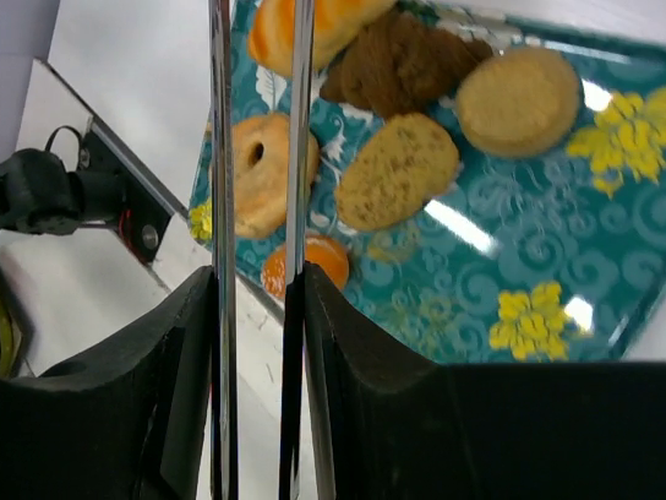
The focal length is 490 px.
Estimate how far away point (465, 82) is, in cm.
29.6
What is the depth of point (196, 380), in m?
0.10
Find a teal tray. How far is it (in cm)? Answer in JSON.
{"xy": [535, 261], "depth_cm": 30.7}
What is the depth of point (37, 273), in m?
0.80
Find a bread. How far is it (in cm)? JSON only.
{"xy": [407, 163], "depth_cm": 32.5}
